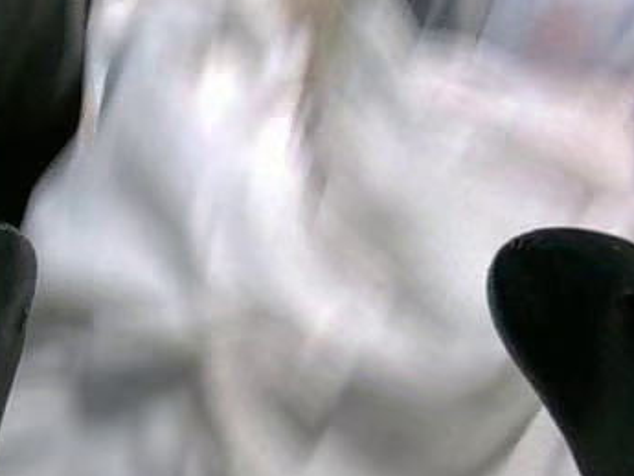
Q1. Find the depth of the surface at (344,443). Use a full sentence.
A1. The surface at (344,443) has a depth from the camera of 19.3 centimetres.

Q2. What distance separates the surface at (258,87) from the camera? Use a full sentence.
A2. Seen from the camera, the surface at (258,87) lies at a depth of 27.3 centimetres.

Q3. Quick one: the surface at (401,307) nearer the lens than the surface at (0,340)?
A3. No

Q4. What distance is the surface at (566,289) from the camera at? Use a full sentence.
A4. The surface at (566,289) lies at roughly 9.4 centimetres from the camera.

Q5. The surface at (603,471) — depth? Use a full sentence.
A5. The surface at (603,471) is at a depth of 9.0 centimetres.

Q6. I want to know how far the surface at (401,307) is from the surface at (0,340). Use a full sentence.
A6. The real-world distance between the surface at (401,307) and the surface at (0,340) is approximately 13.4 centimetres.

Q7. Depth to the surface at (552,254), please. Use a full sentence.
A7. The estimated depth of the surface at (552,254) from the camera is 9.7 centimetres.

